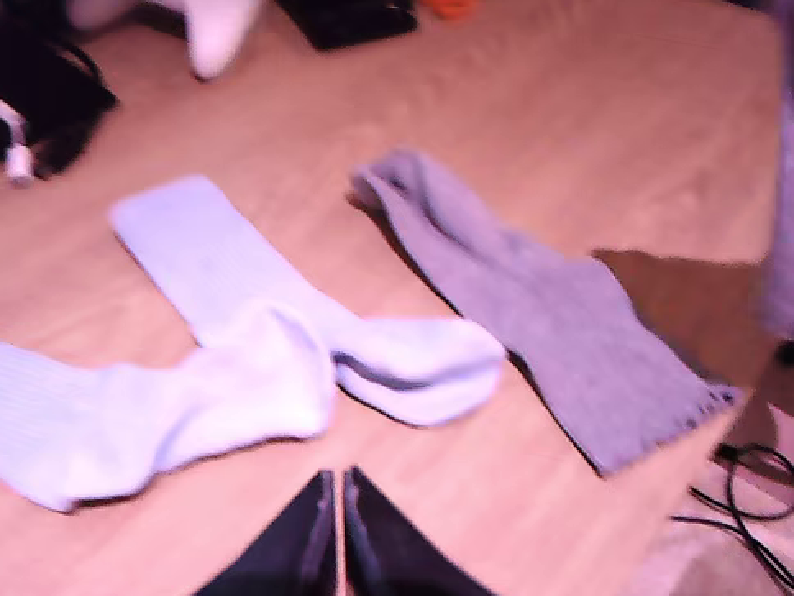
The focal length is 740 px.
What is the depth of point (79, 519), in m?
0.351
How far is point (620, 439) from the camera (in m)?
0.370
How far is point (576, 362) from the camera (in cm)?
39.8
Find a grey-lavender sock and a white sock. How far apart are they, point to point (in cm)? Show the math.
Grey-lavender sock: at (617, 388), depth ≈ 39.0 cm
White sock: at (69, 435), depth ≈ 38.0 cm
Offset in the image plane ≈ 28.5 cm
Depth offset = 39.0 - 38.0 = 1.0 cm
Distance = sqrt(offset in the image plane^2 + depth offset^2) = sqrt(28.5^2 + 1.0^2) = 28.5 cm
